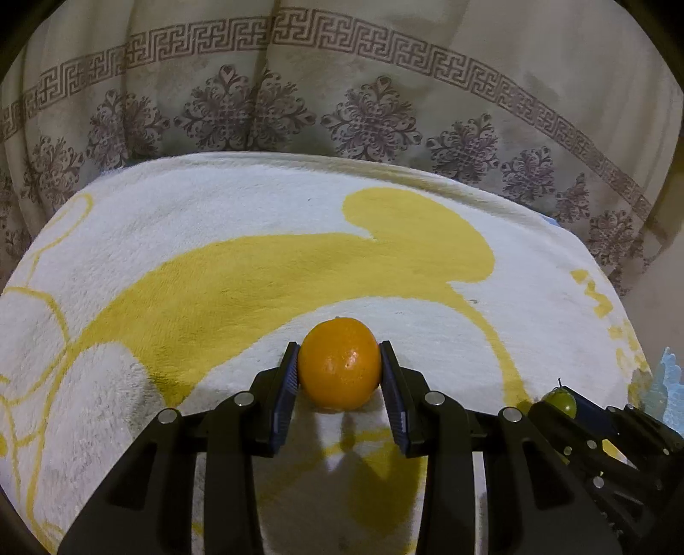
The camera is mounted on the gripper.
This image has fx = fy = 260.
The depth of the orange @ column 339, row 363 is 4 inches.
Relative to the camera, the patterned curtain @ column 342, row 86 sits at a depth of 10 inches.
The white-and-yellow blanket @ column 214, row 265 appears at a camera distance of 6 inches.
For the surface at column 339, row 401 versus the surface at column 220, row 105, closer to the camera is the surface at column 339, row 401.
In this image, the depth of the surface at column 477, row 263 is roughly 9 inches.
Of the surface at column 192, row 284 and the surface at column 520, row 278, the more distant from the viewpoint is the surface at column 520, row 278.
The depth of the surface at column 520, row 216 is 11 inches.
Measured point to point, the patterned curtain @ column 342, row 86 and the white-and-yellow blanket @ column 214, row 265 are 11 inches apart.
